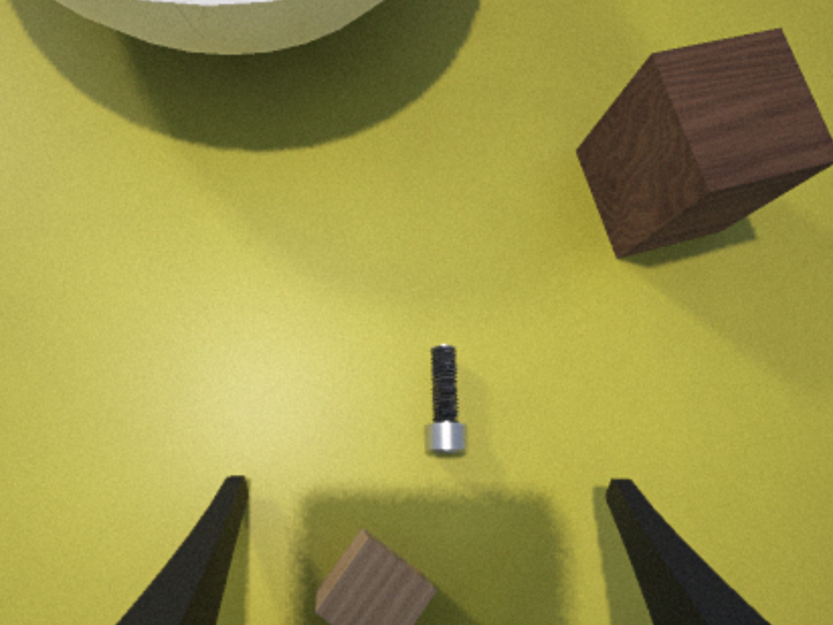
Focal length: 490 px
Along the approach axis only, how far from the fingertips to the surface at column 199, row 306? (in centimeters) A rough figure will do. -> 4 cm.
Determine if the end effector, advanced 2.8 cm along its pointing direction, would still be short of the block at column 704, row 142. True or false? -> True.
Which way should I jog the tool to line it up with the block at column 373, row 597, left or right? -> Left.
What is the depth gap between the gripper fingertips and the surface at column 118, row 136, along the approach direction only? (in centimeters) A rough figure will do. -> 7 cm.
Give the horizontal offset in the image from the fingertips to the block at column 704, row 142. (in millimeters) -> 69 mm right.
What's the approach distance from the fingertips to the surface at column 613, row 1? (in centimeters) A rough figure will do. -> 14 cm.
